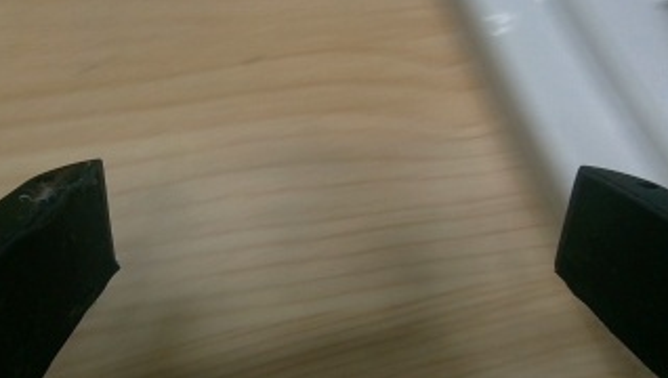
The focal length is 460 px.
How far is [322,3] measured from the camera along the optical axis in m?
0.166

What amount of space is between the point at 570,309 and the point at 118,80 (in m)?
0.148

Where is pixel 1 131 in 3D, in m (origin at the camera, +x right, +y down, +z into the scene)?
(-0.101, -0.017, 0.128)

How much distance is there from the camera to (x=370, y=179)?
136 mm

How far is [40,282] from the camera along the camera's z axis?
62mm

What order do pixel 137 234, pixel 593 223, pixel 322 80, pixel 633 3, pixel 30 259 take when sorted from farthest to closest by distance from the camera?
pixel 633 3
pixel 322 80
pixel 137 234
pixel 593 223
pixel 30 259

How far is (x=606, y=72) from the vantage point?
165 millimetres

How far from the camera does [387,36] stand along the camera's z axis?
0.531 feet

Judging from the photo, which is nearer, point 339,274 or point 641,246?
point 641,246

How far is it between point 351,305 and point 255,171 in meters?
0.046

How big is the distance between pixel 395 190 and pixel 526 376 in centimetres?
5.6

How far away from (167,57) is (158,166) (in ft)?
0.137

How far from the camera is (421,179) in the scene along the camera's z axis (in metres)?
0.138

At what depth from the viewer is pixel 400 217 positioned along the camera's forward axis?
5.18 inches

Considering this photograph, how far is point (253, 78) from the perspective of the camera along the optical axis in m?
0.147

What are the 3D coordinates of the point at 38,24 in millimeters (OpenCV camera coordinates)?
(-103, -58, 147)

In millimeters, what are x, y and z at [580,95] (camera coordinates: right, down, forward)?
(83, -32, 160)

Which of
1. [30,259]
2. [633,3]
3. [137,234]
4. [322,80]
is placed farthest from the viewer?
[633,3]

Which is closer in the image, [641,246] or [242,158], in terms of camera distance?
[641,246]

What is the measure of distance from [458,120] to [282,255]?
2.82 inches

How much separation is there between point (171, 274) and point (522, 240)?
0.096 m

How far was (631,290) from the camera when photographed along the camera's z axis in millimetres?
77

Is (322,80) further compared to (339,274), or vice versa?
(322,80)
